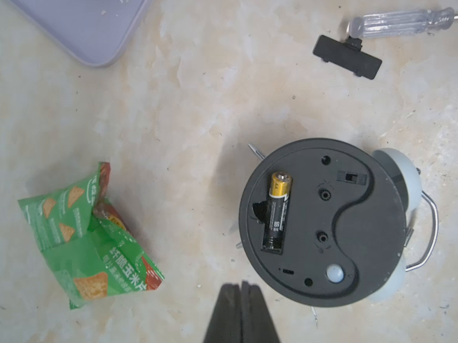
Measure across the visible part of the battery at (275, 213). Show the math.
Physical span ≈ 5.6 cm
Edges: (270, 252), (282, 172)
Apparent span = sqrt((282 - 270)^2 + (252 - 172)^2) = 81 px
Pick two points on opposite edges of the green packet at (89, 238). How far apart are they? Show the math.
Physical span ≈ 9.6 cm
Edges: (65, 187), (116, 294)
Apparent span = sqrt((116 - 65)^2 + (294 - 187)^2) = 119 px
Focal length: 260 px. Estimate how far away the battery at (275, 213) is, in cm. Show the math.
Distance = focal length * physical span / apparent span = 260 * 5.6 / 81 = 18.0 cm
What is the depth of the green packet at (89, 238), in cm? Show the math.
Distance = focal length * physical span / apparent span = 260 * 9.6 / 119 = 21.0 cm
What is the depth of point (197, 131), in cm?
24.9
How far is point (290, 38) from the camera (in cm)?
22.8
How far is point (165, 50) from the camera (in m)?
0.249
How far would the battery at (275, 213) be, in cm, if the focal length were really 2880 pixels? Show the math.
Distance = focal length * physical span / apparent span = 2880 * 5.6 / 81 = 199.1 cm
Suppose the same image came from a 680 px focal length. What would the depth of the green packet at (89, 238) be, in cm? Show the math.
Distance = focal length * physical span / apparent span = 680 * 9.6 / 119 = 54.9 cm
